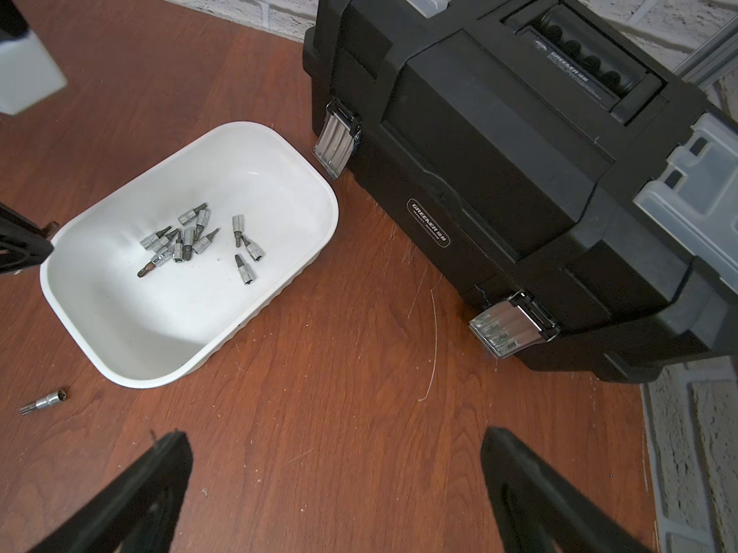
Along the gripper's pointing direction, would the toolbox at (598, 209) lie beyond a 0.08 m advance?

yes

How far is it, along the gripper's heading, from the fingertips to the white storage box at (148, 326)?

7.4 in

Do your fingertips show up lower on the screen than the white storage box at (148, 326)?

yes

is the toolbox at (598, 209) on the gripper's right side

yes

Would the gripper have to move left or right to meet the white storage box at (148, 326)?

left

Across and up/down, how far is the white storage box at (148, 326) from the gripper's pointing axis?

left 7.5 in and down 3.7 in

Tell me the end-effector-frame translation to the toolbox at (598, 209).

right 6.6 in, up 1.3 in and forward 5.5 in

